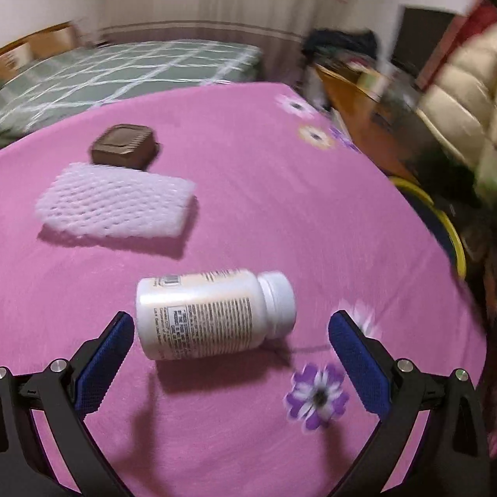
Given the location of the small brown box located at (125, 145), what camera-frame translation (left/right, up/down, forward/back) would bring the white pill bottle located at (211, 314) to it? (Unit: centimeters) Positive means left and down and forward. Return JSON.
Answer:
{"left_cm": 9.6, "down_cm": -13.9, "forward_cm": 9.6}
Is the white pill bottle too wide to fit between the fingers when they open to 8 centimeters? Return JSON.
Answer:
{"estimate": false}
